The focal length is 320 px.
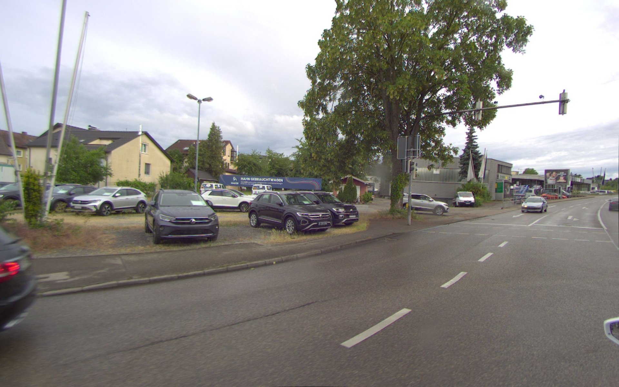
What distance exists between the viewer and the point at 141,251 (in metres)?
7.62

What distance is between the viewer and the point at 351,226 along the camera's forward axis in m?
14.0

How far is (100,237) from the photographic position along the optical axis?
8.98 meters

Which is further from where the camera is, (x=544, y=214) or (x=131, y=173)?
(x=131, y=173)

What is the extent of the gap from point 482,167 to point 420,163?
1044 cm

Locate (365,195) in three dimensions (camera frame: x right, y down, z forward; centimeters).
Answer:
(626, -7, 3729)

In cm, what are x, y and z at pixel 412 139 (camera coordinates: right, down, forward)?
(513, -275, 1618)

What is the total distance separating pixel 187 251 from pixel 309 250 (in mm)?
3145

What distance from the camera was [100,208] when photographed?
647 inches

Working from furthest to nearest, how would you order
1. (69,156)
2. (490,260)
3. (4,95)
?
(69,156)
(4,95)
(490,260)

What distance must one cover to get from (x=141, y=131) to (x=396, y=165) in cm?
3708

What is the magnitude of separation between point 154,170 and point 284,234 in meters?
40.9

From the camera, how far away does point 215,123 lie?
2328 inches

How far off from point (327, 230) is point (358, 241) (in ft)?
6.30

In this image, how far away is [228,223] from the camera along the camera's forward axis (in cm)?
1395

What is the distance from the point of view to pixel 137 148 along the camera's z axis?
41.6m

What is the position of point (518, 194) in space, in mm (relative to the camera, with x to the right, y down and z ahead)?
(26517, -103, 40710)

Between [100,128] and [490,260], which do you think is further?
[100,128]

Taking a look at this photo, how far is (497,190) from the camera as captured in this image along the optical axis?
5552 cm

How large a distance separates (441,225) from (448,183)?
144 ft

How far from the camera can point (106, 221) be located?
43.4ft

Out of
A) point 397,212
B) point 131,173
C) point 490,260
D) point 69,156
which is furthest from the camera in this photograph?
point 131,173

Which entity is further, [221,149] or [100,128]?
[221,149]
